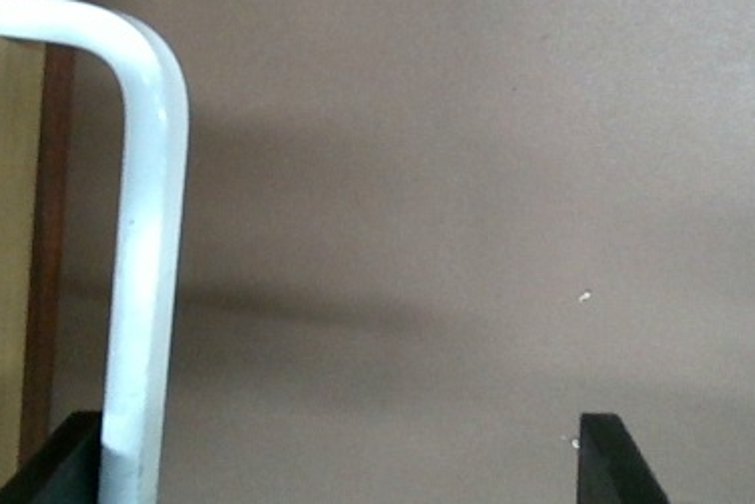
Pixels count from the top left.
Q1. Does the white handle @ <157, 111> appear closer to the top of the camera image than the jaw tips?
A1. Yes.

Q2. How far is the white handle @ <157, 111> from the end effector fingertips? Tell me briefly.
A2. The white handle @ <157, 111> sits 8.5 cm from the gripper's fingertips.

